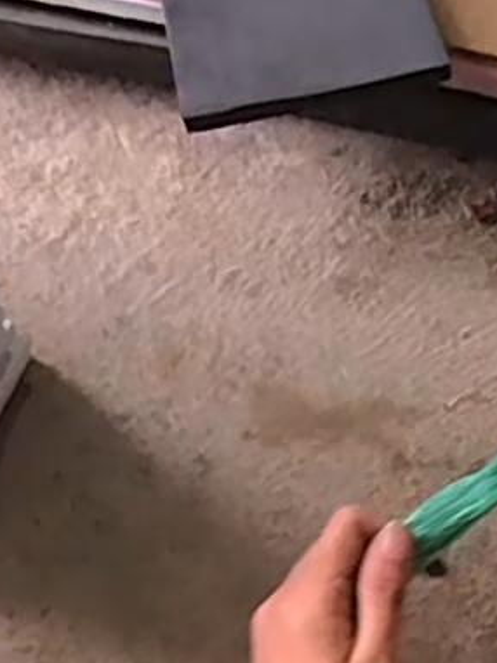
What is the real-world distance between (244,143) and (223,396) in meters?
0.186

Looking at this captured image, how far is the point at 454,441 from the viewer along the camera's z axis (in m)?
0.597

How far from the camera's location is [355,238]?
0.671m

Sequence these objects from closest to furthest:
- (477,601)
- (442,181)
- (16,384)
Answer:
1. (477,601)
2. (16,384)
3. (442,181)

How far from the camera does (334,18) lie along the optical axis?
0.612 meters

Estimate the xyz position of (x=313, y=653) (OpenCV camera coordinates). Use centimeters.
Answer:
(2.2, 10.9, 32.8)

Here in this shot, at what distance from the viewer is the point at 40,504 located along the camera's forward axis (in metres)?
0.591

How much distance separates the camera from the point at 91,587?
22.36 inches

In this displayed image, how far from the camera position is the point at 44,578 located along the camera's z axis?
1.871 feet

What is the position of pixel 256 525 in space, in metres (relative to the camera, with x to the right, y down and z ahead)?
(0.005, 0.114, 0.582)

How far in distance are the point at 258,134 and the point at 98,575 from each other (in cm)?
31.7

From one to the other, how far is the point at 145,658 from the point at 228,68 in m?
0.339

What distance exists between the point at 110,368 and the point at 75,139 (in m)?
0.177

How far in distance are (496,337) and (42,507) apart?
0.983 ft

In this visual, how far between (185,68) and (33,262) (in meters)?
0.165

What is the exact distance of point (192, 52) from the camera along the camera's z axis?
0.599 meters

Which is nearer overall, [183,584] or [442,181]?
[183,584]

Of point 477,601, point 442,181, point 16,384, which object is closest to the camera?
point 477,601

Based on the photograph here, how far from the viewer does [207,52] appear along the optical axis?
1.964 feet

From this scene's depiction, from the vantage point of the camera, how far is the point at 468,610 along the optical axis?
0.547m

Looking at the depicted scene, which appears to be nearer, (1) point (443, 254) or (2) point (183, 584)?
(2) point (183, 584)

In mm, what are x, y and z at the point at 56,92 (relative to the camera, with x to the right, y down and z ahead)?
(-132, -163, 729)

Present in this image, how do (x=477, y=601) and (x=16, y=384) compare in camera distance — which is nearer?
(x=477, y=601)
